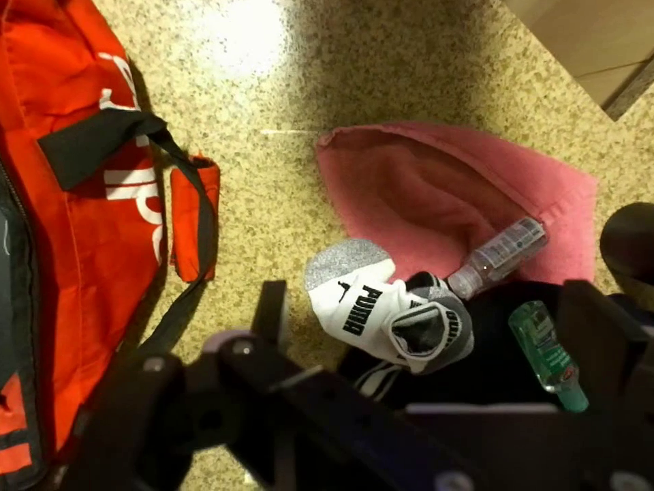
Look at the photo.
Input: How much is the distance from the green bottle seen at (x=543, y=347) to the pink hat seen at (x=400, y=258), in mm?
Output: 151mm
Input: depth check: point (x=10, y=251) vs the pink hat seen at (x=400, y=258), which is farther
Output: The pink hat seen at (x=400, y=258)
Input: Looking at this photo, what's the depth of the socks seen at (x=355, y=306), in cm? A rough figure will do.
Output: 45cm
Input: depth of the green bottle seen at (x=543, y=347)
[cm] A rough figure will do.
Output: 45cm
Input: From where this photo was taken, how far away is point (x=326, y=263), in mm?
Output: 464mm
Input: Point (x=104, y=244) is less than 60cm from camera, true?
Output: Yes
